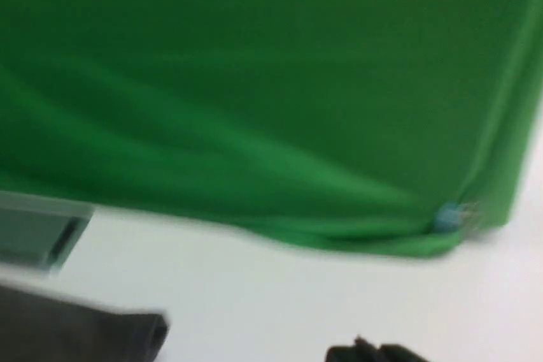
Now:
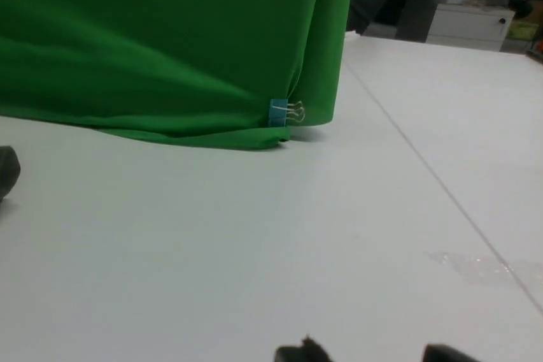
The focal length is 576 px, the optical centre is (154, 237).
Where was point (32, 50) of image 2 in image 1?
[179, 156]
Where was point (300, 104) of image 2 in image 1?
[477, 206]
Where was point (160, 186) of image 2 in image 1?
[315, 325]
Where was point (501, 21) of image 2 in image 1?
out of view
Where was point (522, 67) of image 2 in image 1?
out of view
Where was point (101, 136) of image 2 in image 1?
[249, 243]
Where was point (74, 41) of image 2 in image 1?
[222, 149]
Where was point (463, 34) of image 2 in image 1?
out of view
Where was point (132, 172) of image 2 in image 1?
[284, 302]
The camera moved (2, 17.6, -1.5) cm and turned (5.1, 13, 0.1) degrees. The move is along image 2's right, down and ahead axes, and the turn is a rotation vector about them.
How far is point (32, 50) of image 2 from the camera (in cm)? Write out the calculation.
Same point in image 1: (179, 156)
Lens distortion: small
Corrected for the turn = (179, 156) rotated by (-5.1, -13, -0.1) degrees = (47, 207)
Parallax in y = 207 - 50 = 157 px
Pixels from centre = 207 - 237 = -30 px
Depth = (focal length * move down - pixels from centre * move ahead) / parallax = (576 * 17.6 - (-30) * (-1.5)) / 157 = (10137.6 - 45) / 157 = 10092.6 / 157 = 64.3 cm
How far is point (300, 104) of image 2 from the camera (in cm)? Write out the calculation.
Same point in image 1: (477, 206)
Lens distortion: small
Corrected for the turn = (477, 206) rotated by (-5.1, -13, -0.1) degrees = (322, 258)
Parallax in y = 258 - 104 = 154 px
Pixels from centre = 258 - 237 = 21 px
Depth = (focal length * move down - pixels from centre * move ahead) / parallax = (576 * 17.6 - 21 * (-1.5)) / 154 = (10137.6 - (-31.5)) / 154 = 10169.1 / 154 = 66.0 cm
